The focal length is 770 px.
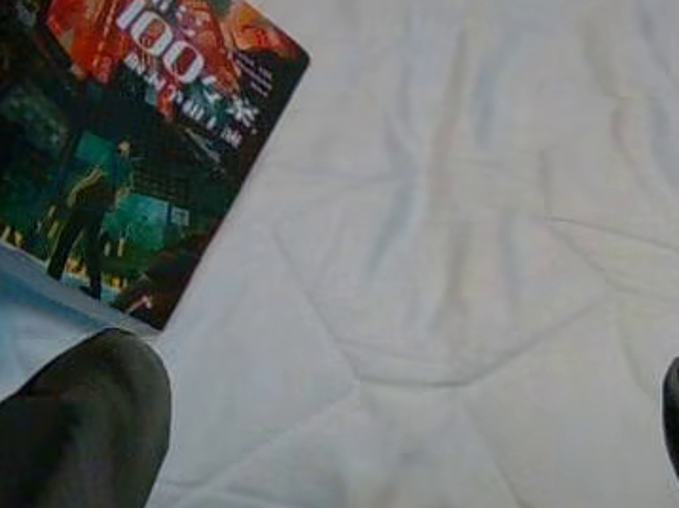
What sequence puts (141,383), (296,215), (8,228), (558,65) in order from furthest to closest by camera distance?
(558,65), (296,215), (8,228), (141,383)

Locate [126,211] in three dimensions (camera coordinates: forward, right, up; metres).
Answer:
(0.308, -0.085, 0.017)

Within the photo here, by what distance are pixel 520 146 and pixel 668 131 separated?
3.00 inches

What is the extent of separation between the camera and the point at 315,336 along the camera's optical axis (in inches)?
11.20

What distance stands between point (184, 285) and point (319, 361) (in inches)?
2.48

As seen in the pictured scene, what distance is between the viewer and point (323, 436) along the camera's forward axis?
0.870ft

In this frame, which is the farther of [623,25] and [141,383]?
[623,25]

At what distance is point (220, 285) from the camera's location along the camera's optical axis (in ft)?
0.98

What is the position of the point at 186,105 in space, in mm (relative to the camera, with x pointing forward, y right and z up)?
(343, -67, 65)

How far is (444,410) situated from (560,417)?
4.1cm

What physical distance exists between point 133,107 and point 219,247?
0.234 feet

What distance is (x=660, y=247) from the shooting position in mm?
310

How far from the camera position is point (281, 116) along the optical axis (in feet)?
1.21

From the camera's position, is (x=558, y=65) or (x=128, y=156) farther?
(x=558, y=65)

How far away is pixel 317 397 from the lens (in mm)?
272

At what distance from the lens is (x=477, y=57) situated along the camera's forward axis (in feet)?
1.35

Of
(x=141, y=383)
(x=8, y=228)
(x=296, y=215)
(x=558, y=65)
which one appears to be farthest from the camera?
(x=558, y=65)

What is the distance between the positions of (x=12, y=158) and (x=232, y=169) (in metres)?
0.09

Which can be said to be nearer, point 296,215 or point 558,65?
point 296,215

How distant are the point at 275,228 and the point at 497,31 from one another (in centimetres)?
19.8

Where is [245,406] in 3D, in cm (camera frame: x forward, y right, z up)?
(27.2, -3.4, -5.5)

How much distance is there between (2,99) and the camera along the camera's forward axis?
0.28 m

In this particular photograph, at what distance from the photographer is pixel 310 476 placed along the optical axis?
26.2 cm
